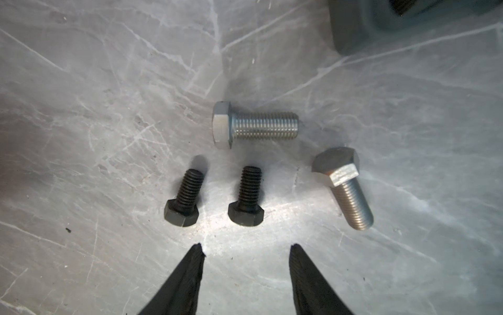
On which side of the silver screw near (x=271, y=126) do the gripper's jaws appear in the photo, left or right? left
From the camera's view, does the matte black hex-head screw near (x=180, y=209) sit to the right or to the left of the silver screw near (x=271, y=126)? left
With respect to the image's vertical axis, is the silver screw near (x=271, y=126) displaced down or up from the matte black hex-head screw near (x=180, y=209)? up
